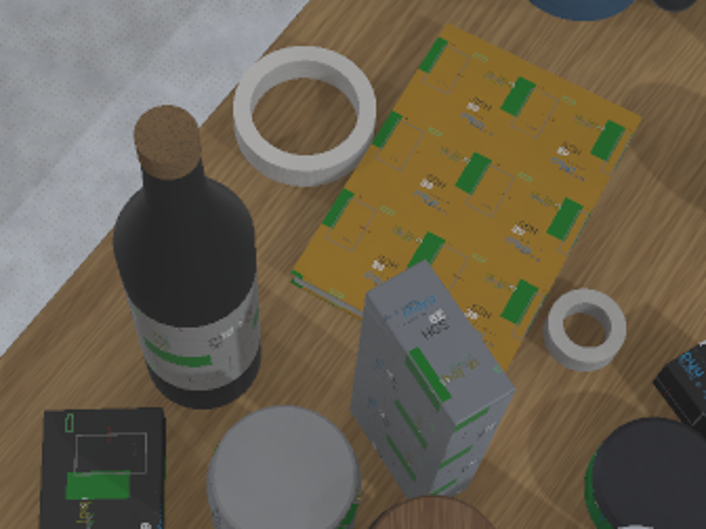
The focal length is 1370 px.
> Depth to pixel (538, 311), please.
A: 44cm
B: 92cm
B
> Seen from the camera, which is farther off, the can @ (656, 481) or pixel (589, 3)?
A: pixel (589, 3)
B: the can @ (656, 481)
A
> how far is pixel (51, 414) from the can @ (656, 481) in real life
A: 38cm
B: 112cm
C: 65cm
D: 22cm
A
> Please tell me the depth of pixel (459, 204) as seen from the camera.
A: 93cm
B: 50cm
A
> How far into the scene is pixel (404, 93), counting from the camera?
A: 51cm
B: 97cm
B
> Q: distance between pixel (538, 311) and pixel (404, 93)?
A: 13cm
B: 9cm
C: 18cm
C
